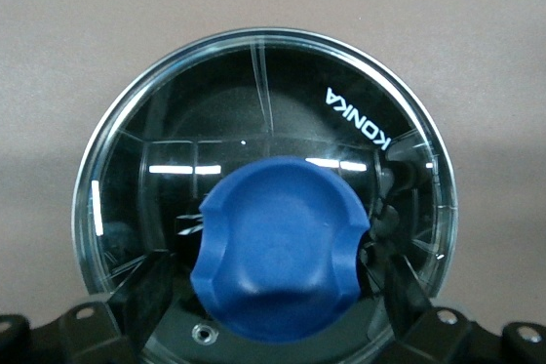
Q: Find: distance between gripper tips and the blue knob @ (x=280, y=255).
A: About 0.045 m.
